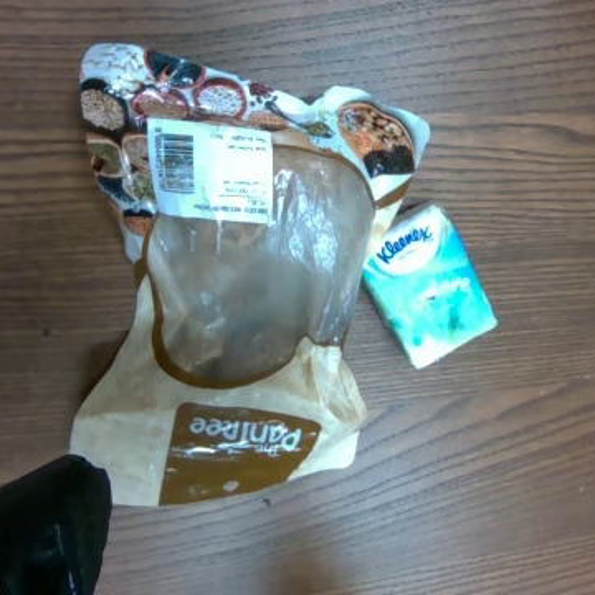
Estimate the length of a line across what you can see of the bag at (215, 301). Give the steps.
Physical size ~ 20.8 cm
Endpoints: (176, 502), (259, 82)
Size in the image = sqrt((259 - 176)**2 + (502 - 82)**2) = 428 px
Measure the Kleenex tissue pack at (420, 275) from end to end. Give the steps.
Physical size ~ 7.4 cm
Endpoints: (394, 223), (456, 347)
Size in the image = sqrt((456 - 394)**2 + (347 - 223)**2) = 139 px
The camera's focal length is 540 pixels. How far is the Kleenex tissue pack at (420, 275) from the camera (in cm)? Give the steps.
Distance from the camera = focal length * physical size / size in the image = 540 * 7.4 / 139 = 28.7 cm
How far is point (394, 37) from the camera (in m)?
0.270
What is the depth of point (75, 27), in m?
0.238
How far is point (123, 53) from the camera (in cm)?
20.4
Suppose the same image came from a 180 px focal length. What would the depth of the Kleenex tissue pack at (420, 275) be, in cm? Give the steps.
Distance from the camera = focal length * physical size / size in the image = 180 * 7.4 / 139 = 9.6 cm
